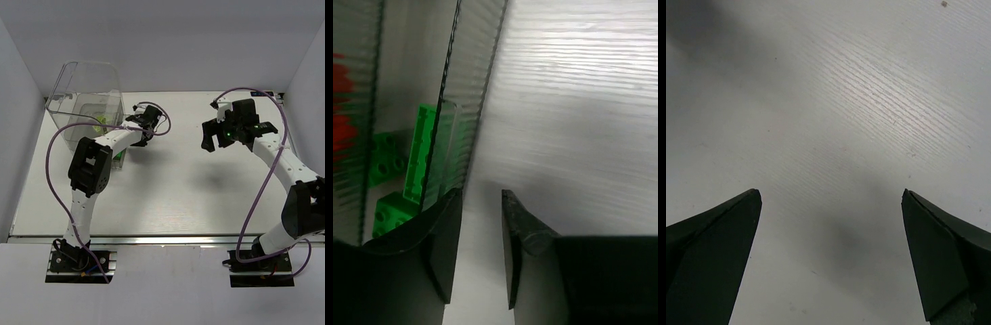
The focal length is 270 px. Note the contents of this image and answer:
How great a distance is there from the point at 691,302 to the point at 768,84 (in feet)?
0.862

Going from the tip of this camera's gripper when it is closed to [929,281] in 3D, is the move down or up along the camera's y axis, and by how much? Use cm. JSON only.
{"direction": "down", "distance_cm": 2.8}

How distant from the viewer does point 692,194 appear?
33.9cm

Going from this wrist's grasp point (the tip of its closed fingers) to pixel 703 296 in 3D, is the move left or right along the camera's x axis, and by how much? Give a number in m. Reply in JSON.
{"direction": "left", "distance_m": 0.044}

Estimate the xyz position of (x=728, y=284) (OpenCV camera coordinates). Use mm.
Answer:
(-41, 50, 110)

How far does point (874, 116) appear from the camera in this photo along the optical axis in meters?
0.287

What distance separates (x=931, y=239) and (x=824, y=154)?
0.688 feet

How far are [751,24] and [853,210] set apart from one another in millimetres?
242

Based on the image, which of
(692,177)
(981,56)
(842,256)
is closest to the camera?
(981,56)

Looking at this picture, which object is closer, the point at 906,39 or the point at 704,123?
the point at 906,39

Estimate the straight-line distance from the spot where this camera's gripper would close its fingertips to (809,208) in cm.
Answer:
16.5

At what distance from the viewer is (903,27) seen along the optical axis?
0.901 feet

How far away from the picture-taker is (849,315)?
0.308m

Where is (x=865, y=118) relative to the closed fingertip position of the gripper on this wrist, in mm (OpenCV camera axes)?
(39, -67, 140)

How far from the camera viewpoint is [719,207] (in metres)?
0.115

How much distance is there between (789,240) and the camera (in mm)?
317

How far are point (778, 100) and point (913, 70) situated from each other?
0.501 ft

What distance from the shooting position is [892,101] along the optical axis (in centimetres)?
28.2

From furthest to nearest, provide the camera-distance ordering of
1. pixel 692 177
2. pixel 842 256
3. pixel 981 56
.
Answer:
pixel 692 177
pixel 842 256
pixel 981 56

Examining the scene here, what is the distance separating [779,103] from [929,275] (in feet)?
0.831

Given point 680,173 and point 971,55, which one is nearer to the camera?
point 971,55

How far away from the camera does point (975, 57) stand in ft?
0.861

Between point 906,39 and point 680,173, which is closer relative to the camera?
point 906,39

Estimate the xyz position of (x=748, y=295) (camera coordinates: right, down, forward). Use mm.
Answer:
(-100, 166, 333)

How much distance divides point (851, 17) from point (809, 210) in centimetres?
21.8

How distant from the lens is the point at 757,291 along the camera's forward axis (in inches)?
12.99

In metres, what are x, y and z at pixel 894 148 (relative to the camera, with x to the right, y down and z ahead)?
(0.072, -0.016, 0.285)
